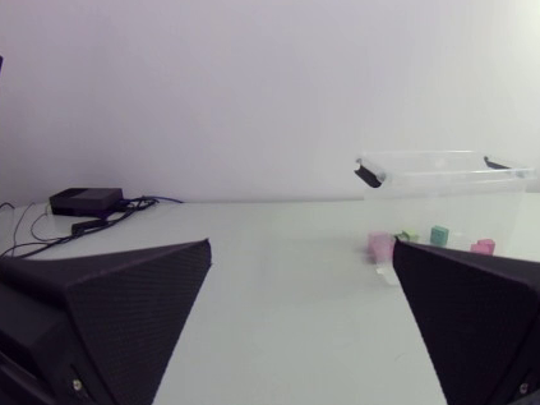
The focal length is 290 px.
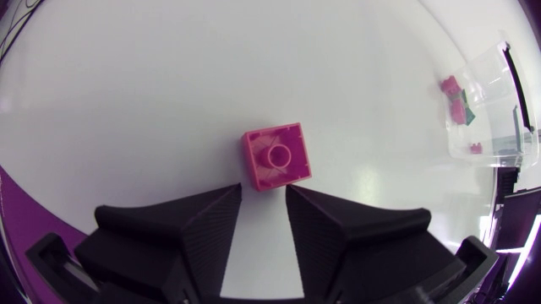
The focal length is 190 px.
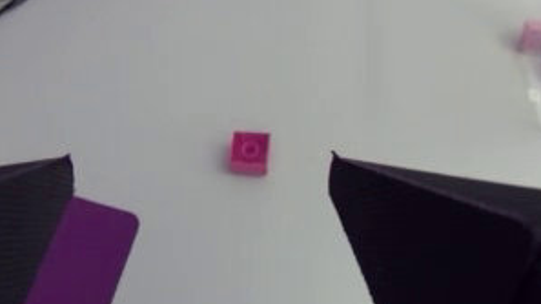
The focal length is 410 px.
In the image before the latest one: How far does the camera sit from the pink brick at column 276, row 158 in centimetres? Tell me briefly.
11.0 centimetres from the camera.
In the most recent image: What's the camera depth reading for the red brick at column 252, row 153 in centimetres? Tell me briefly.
Somewhere near 34.9 centimetres.
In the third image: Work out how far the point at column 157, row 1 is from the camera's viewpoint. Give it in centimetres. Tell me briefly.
47.3 centimetres from the camera.
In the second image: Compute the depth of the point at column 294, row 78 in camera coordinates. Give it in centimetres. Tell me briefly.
13.6 centimetres, roughly.
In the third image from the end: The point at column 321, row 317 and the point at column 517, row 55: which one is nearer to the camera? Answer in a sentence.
The point at column 321, row 317 is the nearer one.
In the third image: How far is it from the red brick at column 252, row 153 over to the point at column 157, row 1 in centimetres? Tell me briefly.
About 25.7 centimetres, straight-line.
